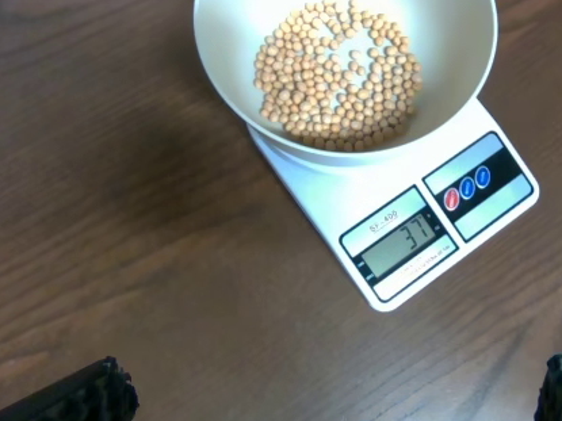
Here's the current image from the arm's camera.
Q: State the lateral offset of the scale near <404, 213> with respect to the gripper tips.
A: I'd say 45 mm right.
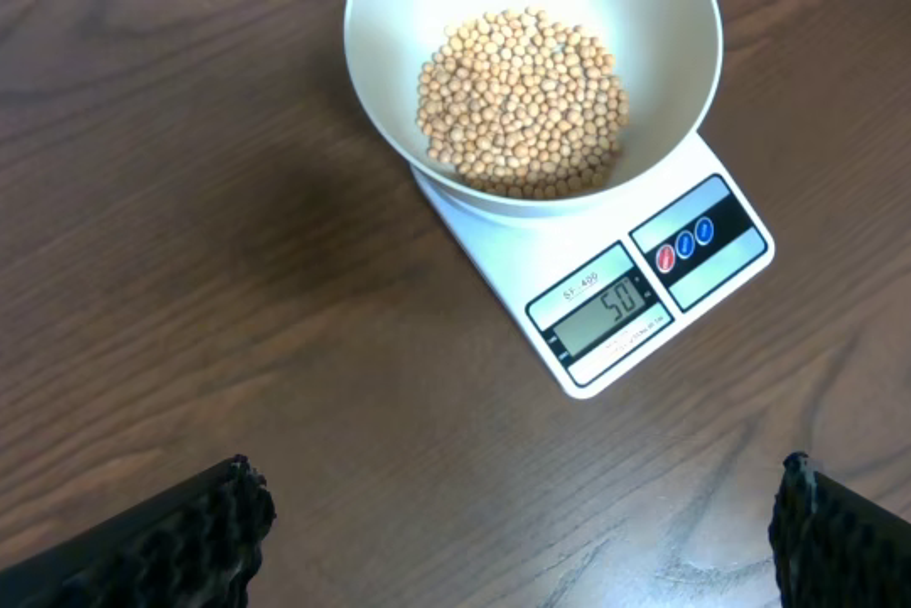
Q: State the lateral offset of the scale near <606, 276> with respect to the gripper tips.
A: I'd say 45 mm right.
